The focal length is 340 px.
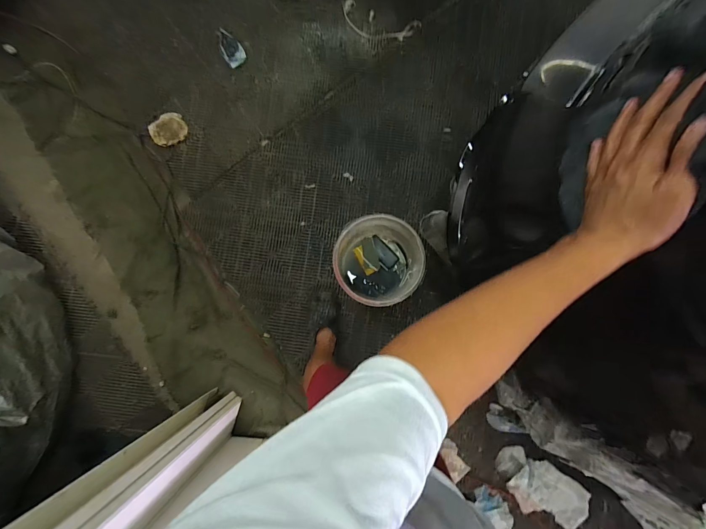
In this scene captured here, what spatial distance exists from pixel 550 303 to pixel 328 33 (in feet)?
5.168

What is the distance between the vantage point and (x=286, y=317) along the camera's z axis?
1.400 meters

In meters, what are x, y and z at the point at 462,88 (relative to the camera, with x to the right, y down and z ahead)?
(0.470, -0.759, 1.454)

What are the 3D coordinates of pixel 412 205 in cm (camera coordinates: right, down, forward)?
(25.1, -25.1, 143.3)

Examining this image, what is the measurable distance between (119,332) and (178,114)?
947 millimetres

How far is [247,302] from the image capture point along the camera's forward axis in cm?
139.9

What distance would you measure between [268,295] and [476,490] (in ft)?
3.713

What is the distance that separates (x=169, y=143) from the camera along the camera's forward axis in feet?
4.681

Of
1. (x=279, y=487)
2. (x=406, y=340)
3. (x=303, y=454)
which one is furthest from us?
(x=406, y=340)

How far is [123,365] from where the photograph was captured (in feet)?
4.558

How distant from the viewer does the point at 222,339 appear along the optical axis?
4.731ft

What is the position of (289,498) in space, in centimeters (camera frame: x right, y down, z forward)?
(-3.6, 13.4, 19.3)

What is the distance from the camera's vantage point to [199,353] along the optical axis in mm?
1340

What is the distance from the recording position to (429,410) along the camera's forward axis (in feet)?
0.872

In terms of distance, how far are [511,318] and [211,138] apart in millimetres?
1494

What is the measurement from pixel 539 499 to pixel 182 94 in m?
2.195

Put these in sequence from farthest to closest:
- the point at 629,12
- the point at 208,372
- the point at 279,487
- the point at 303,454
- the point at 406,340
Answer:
1. the point at 208,372
2. the point at 629,12
3. the point at 406,340
4. the point at 303,454
5. the point at 279,487

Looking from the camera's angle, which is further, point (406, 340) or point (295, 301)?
point (295, 301)

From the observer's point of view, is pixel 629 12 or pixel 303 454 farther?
pixel 629 12

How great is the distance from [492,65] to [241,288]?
141.6cm

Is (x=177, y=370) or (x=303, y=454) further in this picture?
(x=177, y=370)

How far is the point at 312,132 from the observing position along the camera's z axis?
144.4 centimetres

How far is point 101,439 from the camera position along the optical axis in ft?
4.219
